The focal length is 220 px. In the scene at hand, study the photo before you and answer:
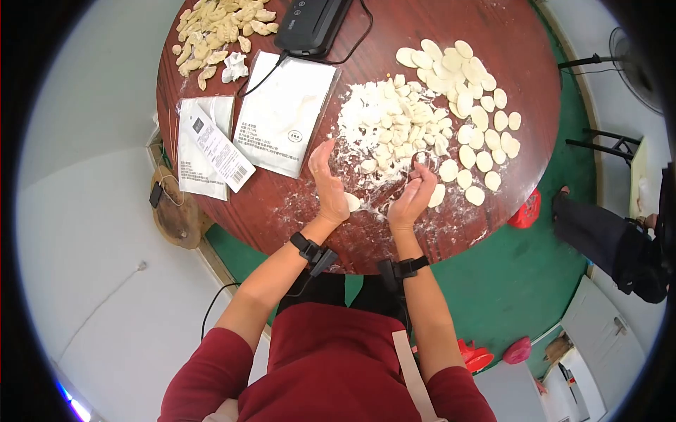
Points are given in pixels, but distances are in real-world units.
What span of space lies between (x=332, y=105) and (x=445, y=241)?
0.410m

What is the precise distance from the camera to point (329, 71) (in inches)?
13.98

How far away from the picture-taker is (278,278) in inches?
14.22

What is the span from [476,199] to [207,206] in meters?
0.699

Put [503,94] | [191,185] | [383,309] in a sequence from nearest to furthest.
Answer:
1. [503,94]
2. [191,185]
3. [383,309]

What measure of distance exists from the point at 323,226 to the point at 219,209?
0.315m

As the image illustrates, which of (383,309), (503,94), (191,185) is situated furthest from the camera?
(383,309)

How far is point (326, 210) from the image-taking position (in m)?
0.407

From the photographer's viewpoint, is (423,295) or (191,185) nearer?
(423,295)

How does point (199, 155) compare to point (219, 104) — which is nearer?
point (219, 104)

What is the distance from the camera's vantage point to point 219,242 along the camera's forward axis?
1.455m

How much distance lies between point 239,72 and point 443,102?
0.447m

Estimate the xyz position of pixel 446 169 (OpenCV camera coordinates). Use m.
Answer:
(0.214, -0.105, 0.431)

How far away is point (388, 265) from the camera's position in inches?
17.22

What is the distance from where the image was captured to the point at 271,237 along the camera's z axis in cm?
53.0

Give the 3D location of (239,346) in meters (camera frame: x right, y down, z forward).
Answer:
(-0.154, 0.183, 0.239)

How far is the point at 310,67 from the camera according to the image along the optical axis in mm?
351

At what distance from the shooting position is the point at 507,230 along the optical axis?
120.3cm

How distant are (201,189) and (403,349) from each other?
1.911 feet

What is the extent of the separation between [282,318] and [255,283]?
215 millimetres

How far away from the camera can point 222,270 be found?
4.720 ft

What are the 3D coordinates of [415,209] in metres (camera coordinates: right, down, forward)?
(0.126, -0.014, 0.397)
